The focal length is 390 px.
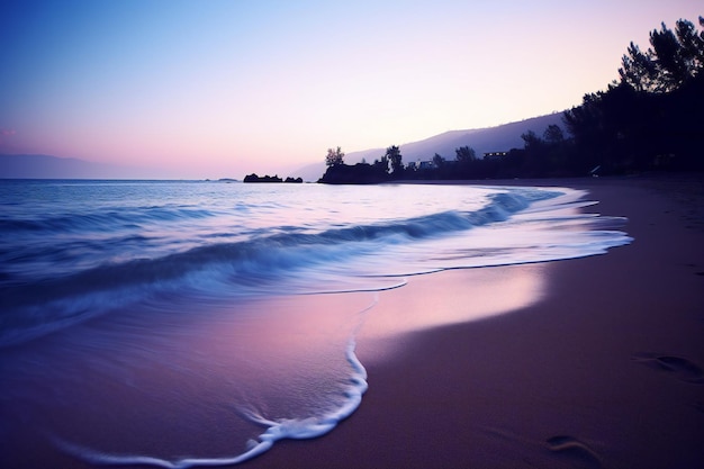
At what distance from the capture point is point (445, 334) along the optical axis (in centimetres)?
277

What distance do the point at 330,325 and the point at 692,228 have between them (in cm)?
677

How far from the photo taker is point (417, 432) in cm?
161

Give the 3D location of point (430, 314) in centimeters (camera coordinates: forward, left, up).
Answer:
(329, -66, -68)

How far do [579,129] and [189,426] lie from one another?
55.3 meters

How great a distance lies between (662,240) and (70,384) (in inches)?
283

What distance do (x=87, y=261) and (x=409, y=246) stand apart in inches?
212

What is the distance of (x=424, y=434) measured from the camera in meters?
1.59

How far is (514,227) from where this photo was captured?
941 centimetres

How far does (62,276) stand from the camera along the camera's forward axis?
4.66 meters

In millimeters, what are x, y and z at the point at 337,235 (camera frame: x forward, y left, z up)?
(8484, 307, -25)

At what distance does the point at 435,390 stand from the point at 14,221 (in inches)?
409

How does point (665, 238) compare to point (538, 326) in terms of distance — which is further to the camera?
point (665, 238)

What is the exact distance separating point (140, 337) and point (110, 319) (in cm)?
73

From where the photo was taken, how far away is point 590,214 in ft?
33.9

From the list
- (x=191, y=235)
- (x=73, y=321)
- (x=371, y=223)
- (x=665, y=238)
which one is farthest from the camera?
(x=371, y=223)

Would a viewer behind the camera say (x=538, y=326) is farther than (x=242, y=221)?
No

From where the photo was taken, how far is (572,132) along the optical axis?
48.7m

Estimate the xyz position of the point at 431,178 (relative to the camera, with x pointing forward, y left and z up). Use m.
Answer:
(78.62, -16.04, 11.37)

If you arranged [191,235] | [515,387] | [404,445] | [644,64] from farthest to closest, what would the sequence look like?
[644,64] → [191,235] → [515,387] → [404,445]

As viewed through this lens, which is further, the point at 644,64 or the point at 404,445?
the point at 644,64

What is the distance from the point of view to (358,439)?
5.24 feet

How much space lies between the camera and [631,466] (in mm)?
1353
